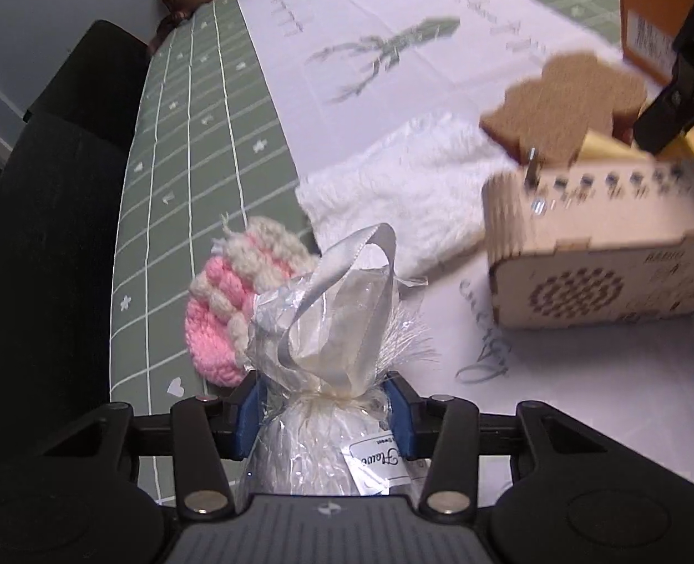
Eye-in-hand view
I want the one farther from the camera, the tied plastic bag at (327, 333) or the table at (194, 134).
Looks like the table.

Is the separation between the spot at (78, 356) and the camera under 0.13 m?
Nope.

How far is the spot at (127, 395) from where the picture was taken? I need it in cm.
That's 26.1 cm.

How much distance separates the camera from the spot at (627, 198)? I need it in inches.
4.9 in or so.

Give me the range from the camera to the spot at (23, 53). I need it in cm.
Around 66.6 cm.

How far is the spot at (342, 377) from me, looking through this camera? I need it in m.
It's about 0.135 m away.

